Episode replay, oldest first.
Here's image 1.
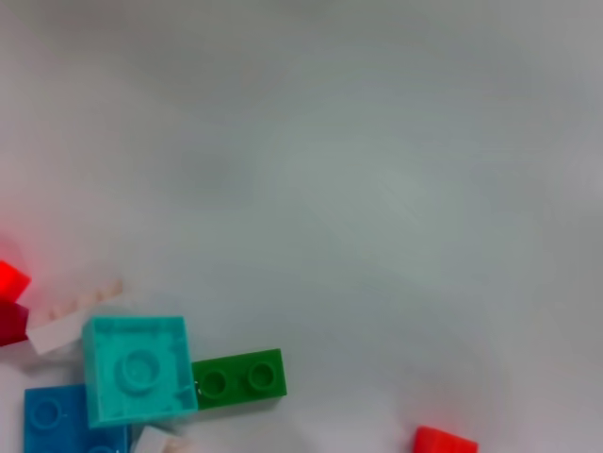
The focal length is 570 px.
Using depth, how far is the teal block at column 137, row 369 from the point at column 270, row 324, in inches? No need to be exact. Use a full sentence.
Taking depth into account, the teal block at column 137, row 369 and the point at column 270, row 324 are 2 inches apart.
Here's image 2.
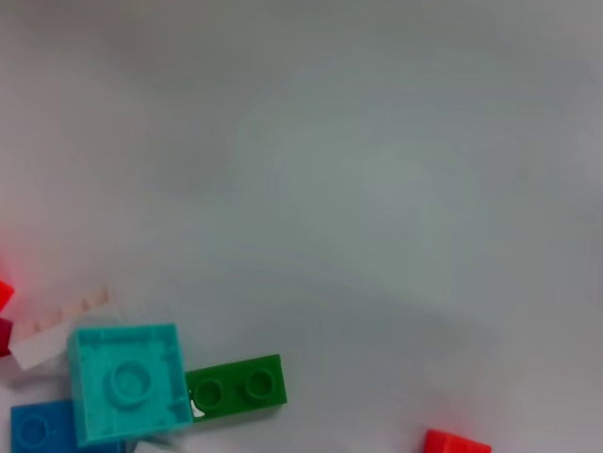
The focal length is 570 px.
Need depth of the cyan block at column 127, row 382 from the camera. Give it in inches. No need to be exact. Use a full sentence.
The distance from the camera to the cyan block at column 127, row 382 comes out to 7 inches.
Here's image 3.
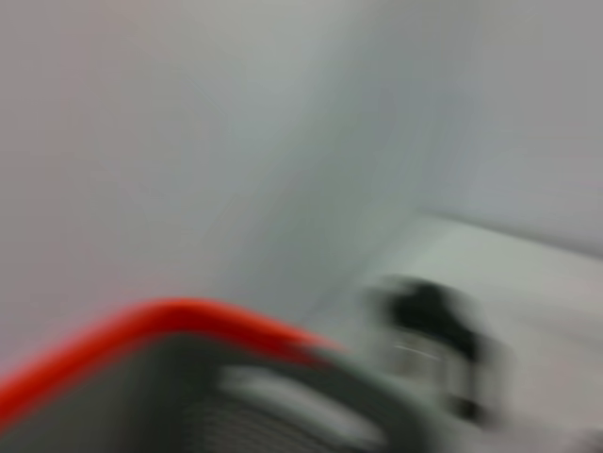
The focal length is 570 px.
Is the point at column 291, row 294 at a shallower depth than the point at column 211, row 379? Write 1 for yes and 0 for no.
0
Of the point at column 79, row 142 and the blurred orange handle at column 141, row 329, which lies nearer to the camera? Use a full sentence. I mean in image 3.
Of the point at column 79, row 142 and the blurred orange handle at column 141, row 329, the lower depth value goes to the point at column 79, row 142.
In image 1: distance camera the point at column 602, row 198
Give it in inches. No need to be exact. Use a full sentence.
The scene depth at the point at column 602, row 198 is 9 inches.
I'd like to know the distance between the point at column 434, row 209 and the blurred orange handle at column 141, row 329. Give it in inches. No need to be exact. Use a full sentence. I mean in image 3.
A string stretched from the point at column 434, row 209 to the blurred orange handle at column 141, row 329 would measure 24 inches.
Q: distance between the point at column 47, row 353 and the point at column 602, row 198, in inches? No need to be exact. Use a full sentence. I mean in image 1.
The real-world distance between the point at column 47, row 353 and the point at column 602, row 198 is approximately 9 inches.
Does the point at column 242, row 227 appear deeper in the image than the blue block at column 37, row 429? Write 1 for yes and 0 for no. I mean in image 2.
1
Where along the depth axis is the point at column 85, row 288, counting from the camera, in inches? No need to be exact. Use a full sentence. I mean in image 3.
The image puts the point at column 85, row 288 at a depth of 15 inches.
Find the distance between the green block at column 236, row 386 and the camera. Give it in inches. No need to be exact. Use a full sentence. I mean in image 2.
The distance between the lens and the green block at column 236, row 386 is 7 inches.
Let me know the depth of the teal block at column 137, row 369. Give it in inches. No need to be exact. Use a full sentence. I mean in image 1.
The range from the camera to the teal block at column 137, row 369 is 7 inches.
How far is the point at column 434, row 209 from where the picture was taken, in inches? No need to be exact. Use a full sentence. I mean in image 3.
From the look of it, the point at column 434, row 209 is 37 inches from the camera.
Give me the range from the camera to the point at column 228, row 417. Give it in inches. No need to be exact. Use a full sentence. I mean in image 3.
The estimated depth of the point at column 228, row 417 from the camera is 17 inches.
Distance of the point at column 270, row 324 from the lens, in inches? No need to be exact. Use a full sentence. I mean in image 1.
In camera coordinates, the point at column 270, row 324 has a depth of 8 inches.
